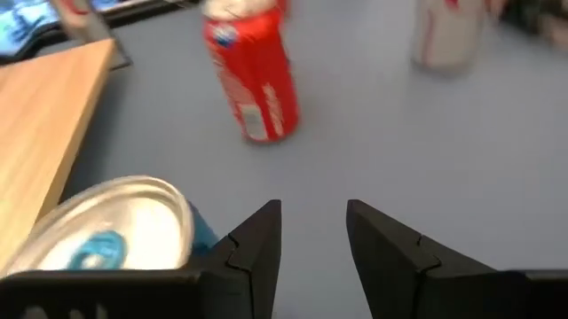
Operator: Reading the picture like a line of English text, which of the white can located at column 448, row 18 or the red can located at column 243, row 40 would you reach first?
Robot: The red can
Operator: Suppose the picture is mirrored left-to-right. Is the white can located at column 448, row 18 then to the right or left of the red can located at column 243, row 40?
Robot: Left
